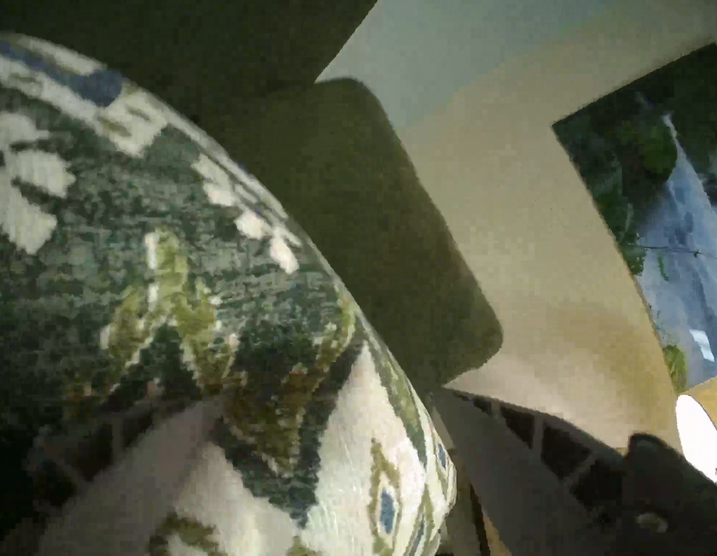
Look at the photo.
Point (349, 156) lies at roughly eighteen inches from the camera.
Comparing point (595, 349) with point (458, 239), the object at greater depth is point (458, 239).
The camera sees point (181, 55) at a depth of sixteen inches.
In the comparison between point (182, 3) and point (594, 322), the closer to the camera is point (182, 3).
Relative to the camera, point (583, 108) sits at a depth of forty-eight inches.
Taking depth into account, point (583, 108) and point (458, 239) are twenty-six inches apart.
